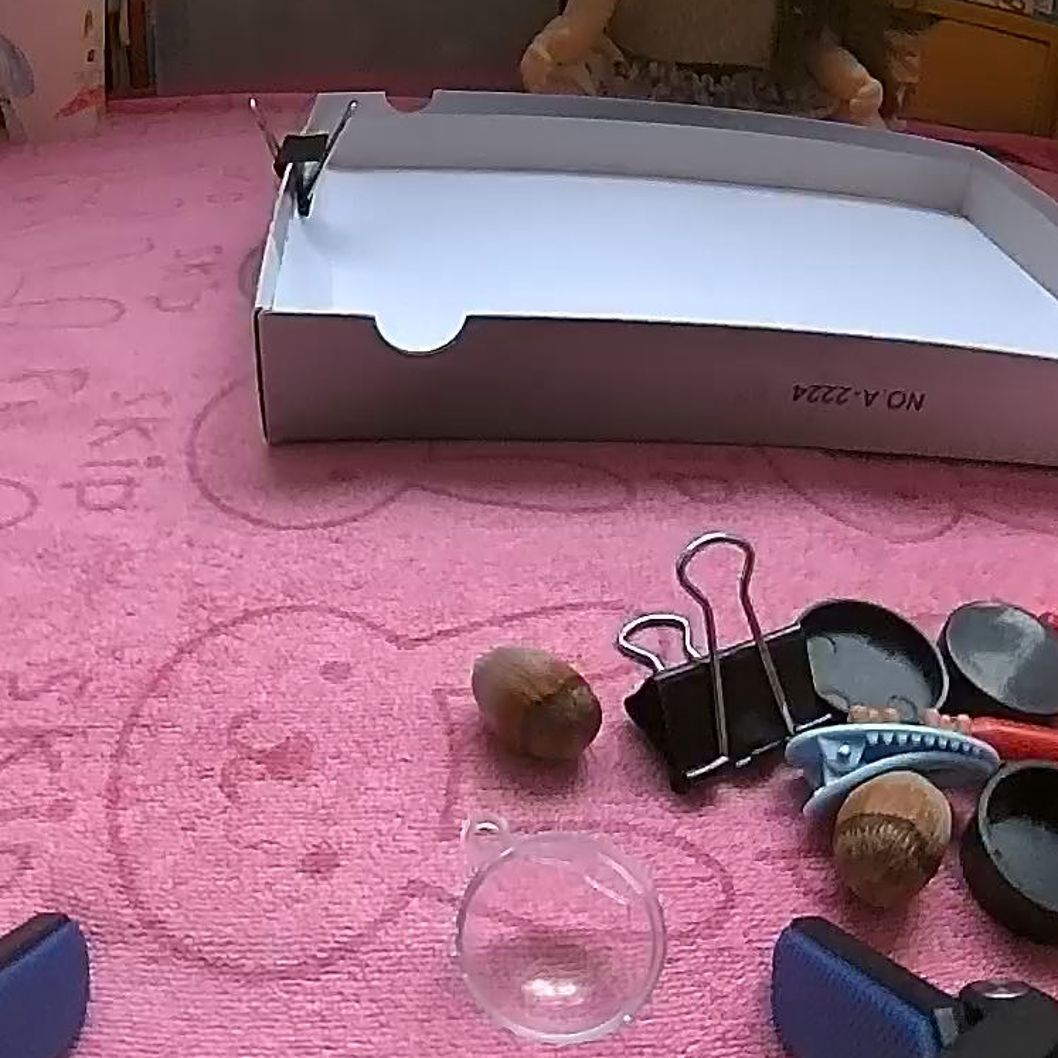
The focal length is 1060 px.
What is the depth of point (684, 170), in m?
0.408
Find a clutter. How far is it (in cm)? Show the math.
Location: (540, 707)
Opposite edges: (473, 672), (596, 733)
Span in the image = sqrt((596 - 473)^2 + (733 - 672)^2) = 137 px
True span ≈ 2.3 cm
Depth = focal length * true span / span in the image = 1060 * 2.3 / 137 = 17.8 cm
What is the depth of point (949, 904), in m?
0.163
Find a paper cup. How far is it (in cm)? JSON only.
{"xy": [44, 17], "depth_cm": 42.6}
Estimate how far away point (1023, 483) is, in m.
0.254
